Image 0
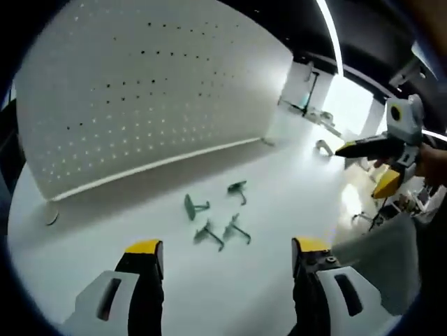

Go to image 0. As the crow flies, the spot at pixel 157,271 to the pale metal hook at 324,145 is 88.0 centimetres.
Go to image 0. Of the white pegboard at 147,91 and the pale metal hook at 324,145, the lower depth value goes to the white pegboard.
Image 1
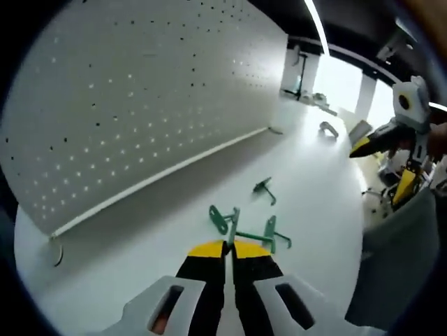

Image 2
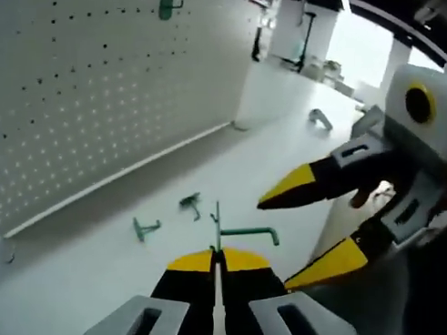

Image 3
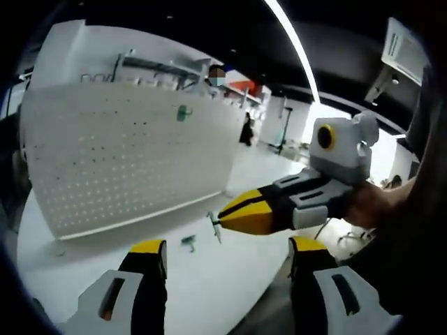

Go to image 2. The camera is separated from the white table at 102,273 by 21.3 centimetres.
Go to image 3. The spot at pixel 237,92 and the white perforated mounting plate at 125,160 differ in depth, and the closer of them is the white perforated mounting plate at 125,160.
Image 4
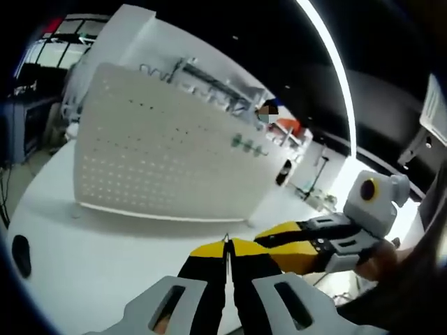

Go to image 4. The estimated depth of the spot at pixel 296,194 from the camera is 202.8 centimetres.
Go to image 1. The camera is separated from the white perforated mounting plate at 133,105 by 15.5 centimetres.
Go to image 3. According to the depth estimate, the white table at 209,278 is 27.1 centimetres from the camera.
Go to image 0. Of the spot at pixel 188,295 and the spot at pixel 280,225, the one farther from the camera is the spot at pixel 280,225.
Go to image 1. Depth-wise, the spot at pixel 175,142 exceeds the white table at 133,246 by 10.1 centimetres.
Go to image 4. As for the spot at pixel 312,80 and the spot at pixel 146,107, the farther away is the spot at pixel 312,80.
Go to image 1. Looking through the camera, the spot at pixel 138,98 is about 15.5 centimetres away.
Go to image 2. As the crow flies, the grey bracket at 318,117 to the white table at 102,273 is 87.6 centimetres.
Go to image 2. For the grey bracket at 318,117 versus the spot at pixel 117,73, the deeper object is the grey bracket at 318,117.
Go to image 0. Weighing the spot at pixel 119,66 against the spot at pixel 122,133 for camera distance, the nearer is the spot at pixel 119,66.
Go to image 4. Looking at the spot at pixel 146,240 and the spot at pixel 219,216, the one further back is the spot at pixel 219,216.
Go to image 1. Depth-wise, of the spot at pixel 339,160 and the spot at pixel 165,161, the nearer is the spot at pixel 165,161.
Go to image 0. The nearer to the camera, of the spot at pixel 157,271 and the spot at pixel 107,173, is the spot at pixel 157,271.
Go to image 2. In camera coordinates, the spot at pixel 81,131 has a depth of 24.2 centimetres.
